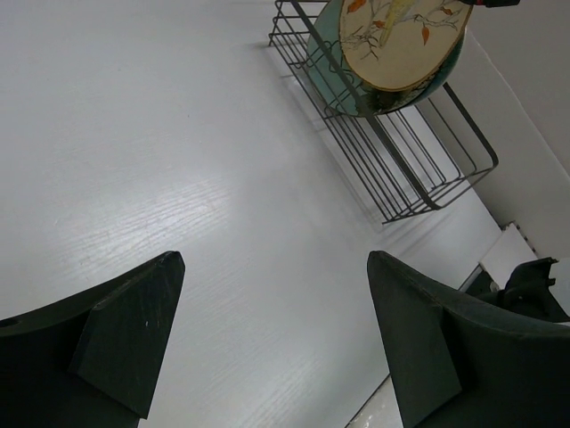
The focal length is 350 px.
(1) To grab the tan plate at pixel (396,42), do I steer left or right?
Solution: Right
(2) In the left-right direction, how far is the rack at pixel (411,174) from the fingers? No need to be exact.
Solution: Right: 17 centimetres
